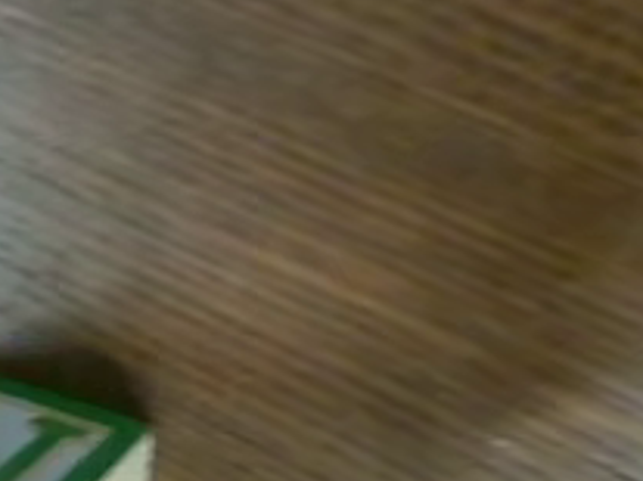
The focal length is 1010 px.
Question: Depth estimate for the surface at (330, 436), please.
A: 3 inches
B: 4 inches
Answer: B

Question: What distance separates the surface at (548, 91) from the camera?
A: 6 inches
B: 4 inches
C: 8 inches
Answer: B

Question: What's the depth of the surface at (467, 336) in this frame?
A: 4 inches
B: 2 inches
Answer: A

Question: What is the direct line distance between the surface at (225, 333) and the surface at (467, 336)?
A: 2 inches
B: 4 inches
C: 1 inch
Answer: C

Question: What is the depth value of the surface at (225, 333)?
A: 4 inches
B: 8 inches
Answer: A

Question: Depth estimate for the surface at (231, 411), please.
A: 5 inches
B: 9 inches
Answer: A

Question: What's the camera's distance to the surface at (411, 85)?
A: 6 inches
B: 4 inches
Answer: B

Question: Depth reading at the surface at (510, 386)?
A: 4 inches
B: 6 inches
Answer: A

